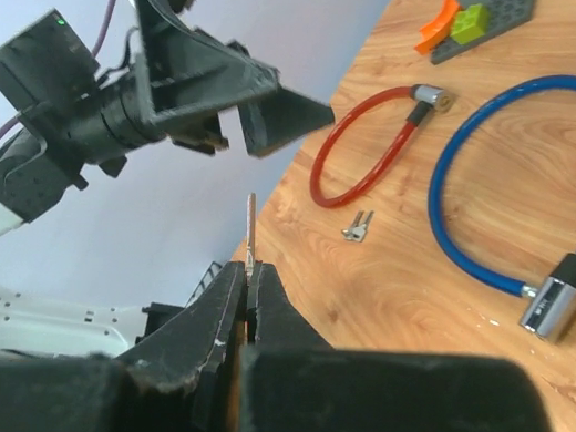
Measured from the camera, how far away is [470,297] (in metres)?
0.403

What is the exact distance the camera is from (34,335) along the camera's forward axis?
1.667 ft

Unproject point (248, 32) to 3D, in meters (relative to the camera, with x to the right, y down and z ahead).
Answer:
(-0.068, -0.312, 0.805)

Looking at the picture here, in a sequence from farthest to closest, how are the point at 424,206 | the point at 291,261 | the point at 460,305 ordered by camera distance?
the point at 291,261 > the point at 424,206 > the point at 460,305

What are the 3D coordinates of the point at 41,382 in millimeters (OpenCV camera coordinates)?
(-17, 12, 32)

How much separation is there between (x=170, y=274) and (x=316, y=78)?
1.487 ft

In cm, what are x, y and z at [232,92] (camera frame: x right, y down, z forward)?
(-3.4, -7.5, 28.6)

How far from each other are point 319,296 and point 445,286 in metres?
0.184

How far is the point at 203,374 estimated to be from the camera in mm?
63

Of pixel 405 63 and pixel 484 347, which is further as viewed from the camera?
pixel 405 63

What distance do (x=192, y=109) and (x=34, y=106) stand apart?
15.2 cm

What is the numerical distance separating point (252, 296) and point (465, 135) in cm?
44.3

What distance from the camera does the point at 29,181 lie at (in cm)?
38.3

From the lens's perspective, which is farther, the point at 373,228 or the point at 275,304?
the point at 373,228

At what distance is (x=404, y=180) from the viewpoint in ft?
1.806

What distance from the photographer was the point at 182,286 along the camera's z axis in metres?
0.907

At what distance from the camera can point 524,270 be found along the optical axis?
375mm

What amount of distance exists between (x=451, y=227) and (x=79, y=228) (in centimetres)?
62.4

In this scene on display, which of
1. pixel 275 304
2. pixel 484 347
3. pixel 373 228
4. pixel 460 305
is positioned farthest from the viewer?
pixel 373 228

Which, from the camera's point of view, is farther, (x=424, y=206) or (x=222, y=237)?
(x=222, y=237)

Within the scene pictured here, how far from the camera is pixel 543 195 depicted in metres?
0.393

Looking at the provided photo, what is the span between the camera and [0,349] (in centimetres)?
50.3

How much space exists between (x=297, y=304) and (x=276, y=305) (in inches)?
20.37
